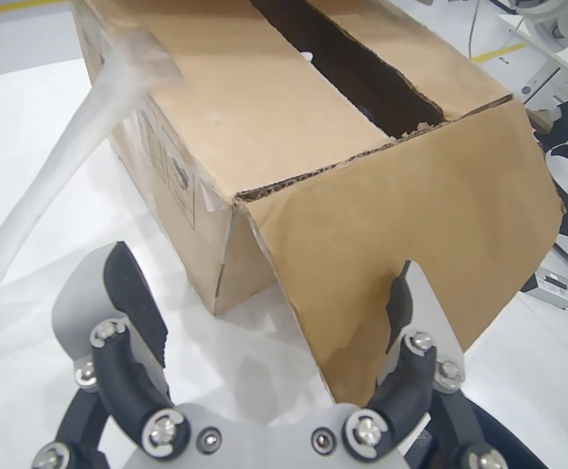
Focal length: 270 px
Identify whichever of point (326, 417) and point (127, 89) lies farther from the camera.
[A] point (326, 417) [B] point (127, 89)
B

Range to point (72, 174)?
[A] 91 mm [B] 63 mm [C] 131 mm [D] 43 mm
C

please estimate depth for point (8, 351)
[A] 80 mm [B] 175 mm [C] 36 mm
B

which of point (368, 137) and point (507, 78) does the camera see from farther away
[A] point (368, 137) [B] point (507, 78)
B

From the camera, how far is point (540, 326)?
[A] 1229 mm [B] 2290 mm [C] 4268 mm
A

